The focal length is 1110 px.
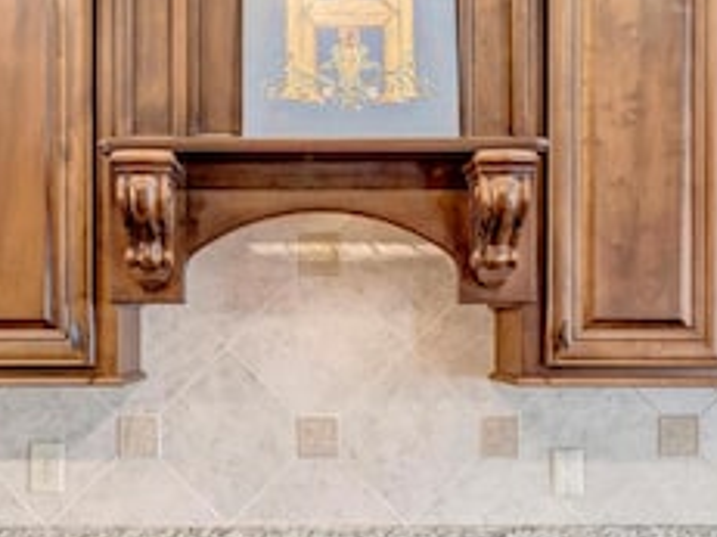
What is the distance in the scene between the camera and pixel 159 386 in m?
2.43

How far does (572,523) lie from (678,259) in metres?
0.66

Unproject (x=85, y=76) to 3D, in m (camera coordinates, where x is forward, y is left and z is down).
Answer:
(2.13, 0.53, -0.37)

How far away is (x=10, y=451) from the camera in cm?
241

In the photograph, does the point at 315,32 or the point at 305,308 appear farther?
the point at 305,308

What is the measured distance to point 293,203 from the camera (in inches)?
83.7

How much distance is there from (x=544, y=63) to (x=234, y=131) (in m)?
0.61

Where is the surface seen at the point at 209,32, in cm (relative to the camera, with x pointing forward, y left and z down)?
(211, 28, -44)

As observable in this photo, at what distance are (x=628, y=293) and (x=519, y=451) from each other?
0.49m

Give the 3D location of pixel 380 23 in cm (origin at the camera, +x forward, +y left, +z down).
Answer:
(208, -4, -45)

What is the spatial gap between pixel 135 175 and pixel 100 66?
281 mm

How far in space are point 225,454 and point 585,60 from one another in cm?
112

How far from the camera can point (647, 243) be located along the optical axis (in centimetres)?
217

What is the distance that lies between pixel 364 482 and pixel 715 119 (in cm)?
104

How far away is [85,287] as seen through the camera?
2.12 meters

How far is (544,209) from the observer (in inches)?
84.4

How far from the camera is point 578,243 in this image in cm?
216

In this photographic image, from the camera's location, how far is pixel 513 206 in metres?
2.01

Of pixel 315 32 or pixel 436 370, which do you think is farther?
pixel 436 370

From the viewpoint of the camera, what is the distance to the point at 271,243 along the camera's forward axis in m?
2.44

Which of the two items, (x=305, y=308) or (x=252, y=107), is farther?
(x=305, y=308)
